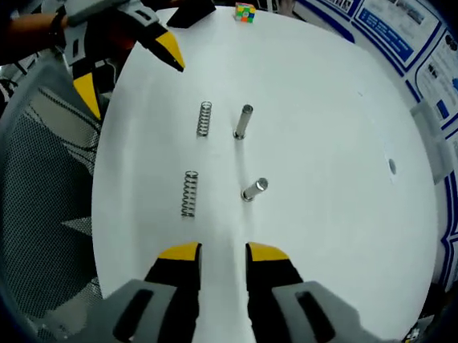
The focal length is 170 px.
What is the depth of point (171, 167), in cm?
20.3
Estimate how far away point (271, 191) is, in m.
0.205
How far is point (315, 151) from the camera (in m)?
0.235
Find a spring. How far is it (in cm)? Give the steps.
Position in the image: (192, 175)
Opposite edges: (187, 217), (191, 170)
Span in pixels = sqrt((191 - 187)**2 + (217 - 170)**2) = 47 px
True span ~ 5.5 cm
Depth = focal length * true span / span in pixels = 170 * 5.5 / 47 = 19.9 cm
